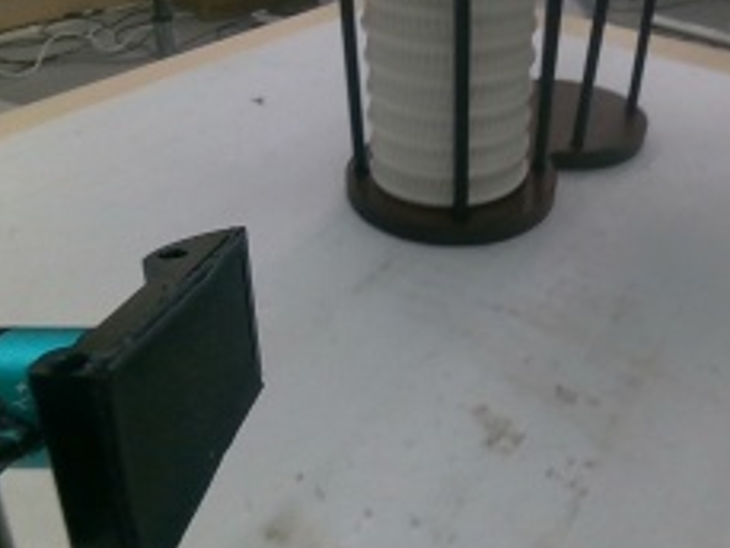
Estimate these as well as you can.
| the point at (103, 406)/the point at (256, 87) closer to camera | point at (103, 406) |
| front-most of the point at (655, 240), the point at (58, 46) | point at (655, 240) |
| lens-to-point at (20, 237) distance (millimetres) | 335 |
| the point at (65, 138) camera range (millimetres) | 414 |
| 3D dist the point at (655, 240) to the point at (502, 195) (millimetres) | 77 |
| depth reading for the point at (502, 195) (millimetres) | 324 |
